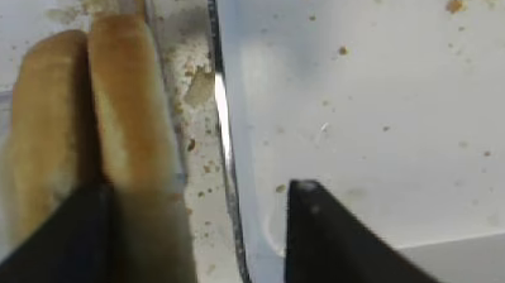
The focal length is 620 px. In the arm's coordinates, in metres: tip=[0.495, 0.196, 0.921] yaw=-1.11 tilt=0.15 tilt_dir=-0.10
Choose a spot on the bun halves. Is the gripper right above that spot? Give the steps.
Bun halves: at (125, 226)
Spot straight below the gripper: (201, 226)
Offset right in the picture ≈ -0.015 m
Offset up in the picture ≈ 0.002 m
Picture right, in the arm's axes = (cos(yaw), sin(yaw)) = (cos(-1.11), sin(-1.11)) = (0.445, -0.896)
Picture up, in the arm's axes = (-sin(yaw), cos(yaw)) = (0.896, 0.445)
Move = offset right × picture right + offset up × picture up = -0.015 × (0.445, -0.896) + 0.002 × (0.896, 0.445) = (-0.005, 0.014) m
Target = tip + move = (0.495, 0.196) + (-0.005, 0.014) = (0.490, 0.210) m
Distance to move = √((-0.005)² + 0.014²) = 0.015 m
Lined up (within 0.02 m)? 0.015 < 0.02, so yes
